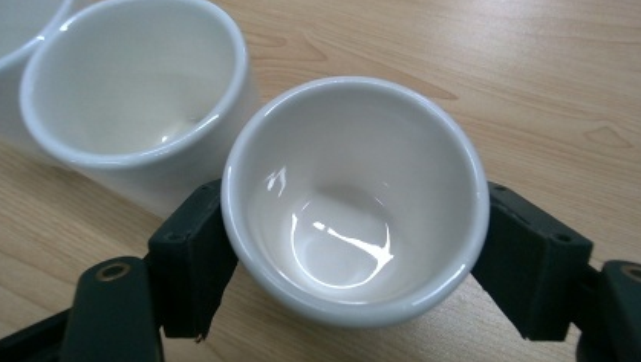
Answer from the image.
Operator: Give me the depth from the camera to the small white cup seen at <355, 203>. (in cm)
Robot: roughly 10.4 centimetres
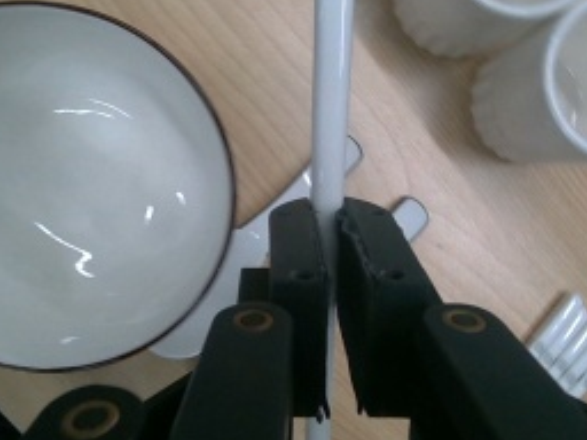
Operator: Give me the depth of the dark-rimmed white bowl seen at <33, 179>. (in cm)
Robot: roughly 19.4 centimetres
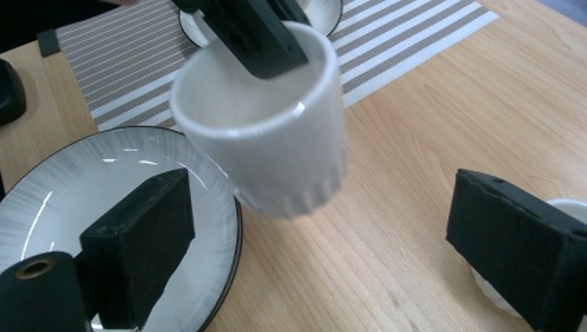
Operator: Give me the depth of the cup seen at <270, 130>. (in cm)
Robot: roughly 9.2 centimetres
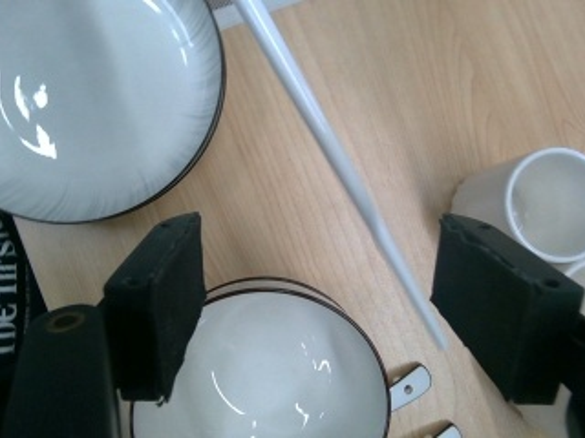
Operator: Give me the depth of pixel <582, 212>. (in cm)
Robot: roughly 22.9 centimetres
